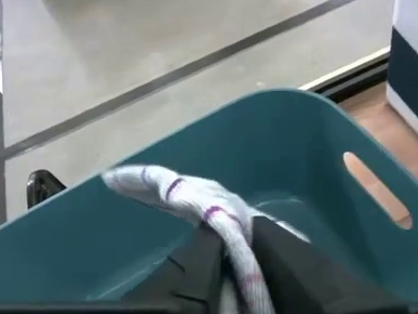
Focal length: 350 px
### What is the true 3D distance from point (x=14, y=41) to point (x=36, y=274)?
Estimated: 263 cm.

### Depth check: is point (x=313, y=109) in front of point (x=241, y=88) from the camera's point of view? Return a boolean.
True

### Determine the distance from the teal bin near (x=321, y=153) to point (x=331, y=126).
I get 3 cm.

